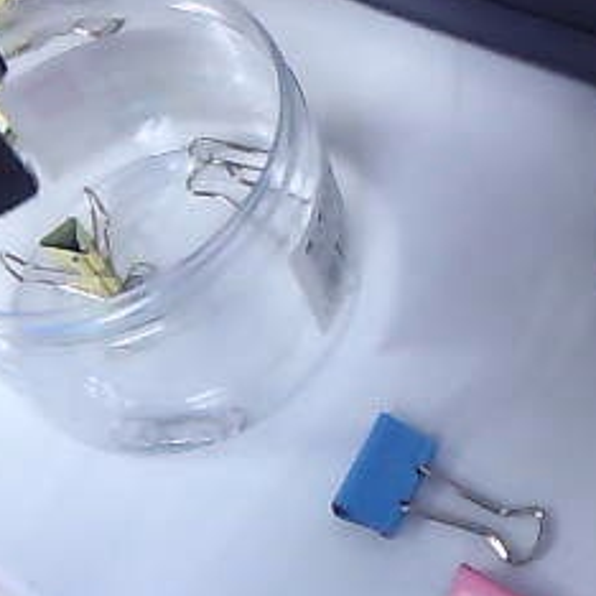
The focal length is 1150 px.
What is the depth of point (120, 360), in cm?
25.2
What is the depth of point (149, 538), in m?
0.284
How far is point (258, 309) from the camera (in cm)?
26.8
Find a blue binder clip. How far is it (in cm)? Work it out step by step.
Pixel: (393, 464)
Opposite edges: (356, 461), (538, 552)
Size in pixels = √((538 - 356)² + (552 - 461)²) = 203 px
Actual size ≈ 4.7 cm
Depth = focal length · actual size / size in pixels = 1150 · 4.7 / 203 = 26.6 cm
